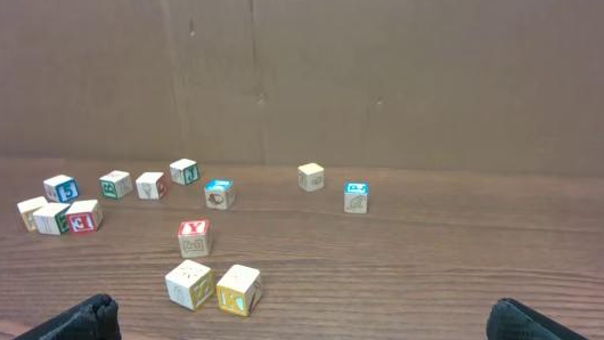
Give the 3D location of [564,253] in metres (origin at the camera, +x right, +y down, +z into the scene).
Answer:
(0.290, 0.093, 0.395)

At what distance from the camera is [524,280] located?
0.359 meters

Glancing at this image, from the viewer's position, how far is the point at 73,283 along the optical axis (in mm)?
382

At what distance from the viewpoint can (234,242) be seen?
0.439 metres

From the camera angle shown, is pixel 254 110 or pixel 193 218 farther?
pixel 254 110

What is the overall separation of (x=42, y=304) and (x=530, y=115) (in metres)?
0.666

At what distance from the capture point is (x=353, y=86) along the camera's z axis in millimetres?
578

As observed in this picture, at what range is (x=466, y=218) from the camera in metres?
0.469

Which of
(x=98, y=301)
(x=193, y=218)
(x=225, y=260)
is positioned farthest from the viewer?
(x=193, y=218)

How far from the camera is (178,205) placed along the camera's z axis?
1.732 ft

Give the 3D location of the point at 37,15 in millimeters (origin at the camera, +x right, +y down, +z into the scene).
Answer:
(-435, -254, 622)

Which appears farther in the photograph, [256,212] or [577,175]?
[577,175]

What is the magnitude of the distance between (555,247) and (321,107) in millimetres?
371

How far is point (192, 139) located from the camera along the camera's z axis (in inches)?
26.20

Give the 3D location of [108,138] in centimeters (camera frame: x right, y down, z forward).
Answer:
(-36.0, -5.8, 69.9)

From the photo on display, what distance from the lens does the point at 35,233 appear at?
1.560ft

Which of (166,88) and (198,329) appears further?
(166,88)

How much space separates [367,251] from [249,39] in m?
0.367

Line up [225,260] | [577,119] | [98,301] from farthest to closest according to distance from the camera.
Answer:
[577,119] > [225,260] > [98,301]

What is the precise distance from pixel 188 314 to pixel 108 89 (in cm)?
47.9

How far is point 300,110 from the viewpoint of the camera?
60.8cm

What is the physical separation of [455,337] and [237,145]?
46.5cm

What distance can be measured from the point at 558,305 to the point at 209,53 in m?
0.559
